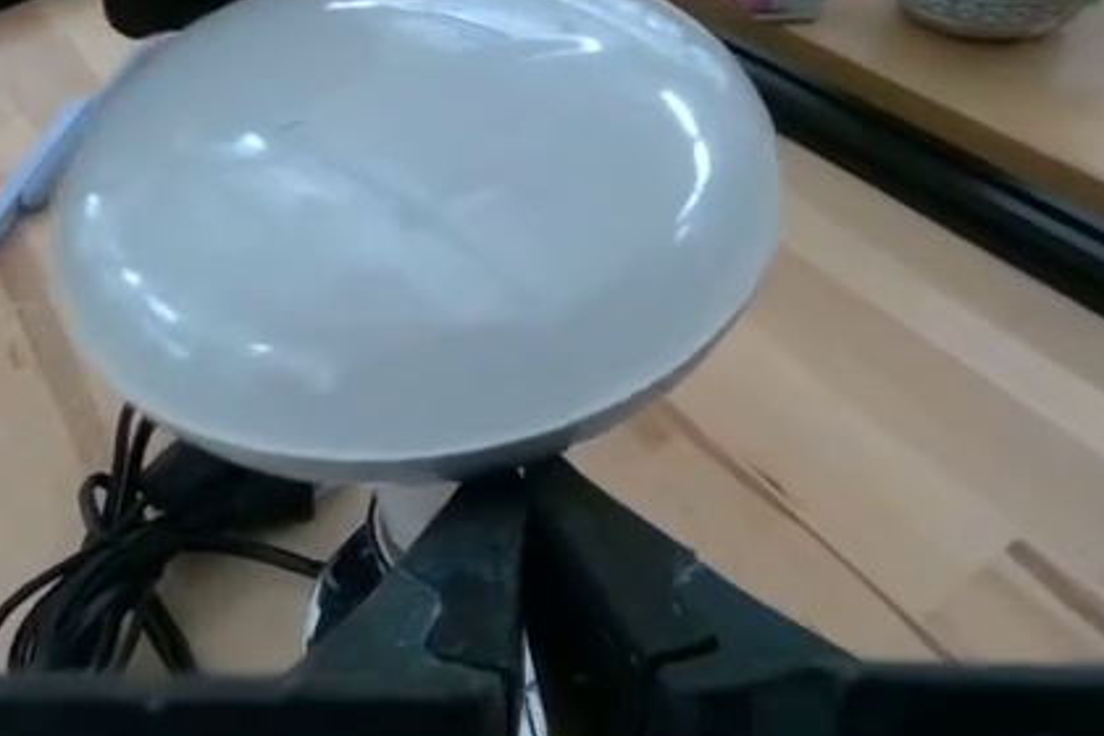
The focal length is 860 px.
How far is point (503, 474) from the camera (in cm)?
9.7
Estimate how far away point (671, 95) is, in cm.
11.5
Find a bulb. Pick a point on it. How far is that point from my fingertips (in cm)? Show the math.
Where the fingertips would meet: at (517, 503), depth ≈ 10.9 cm
Bulb: at (416, 206), depth ≈ 10.5 cm
Ahead = object depth - fingertip depth = 10.5 - 10.9 = -0.4 cm
Right of the fingertips ≈ -1.3 cm
Down from the fingertips ≈ -3.7 cm
Straight-line distance = sqrt(ahead^2 + right^2 + down^2) = sqrt((-0.4)^2 + (-1.3)^2 + (-3.7)^2) = 3.9 cm
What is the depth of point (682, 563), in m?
0.07
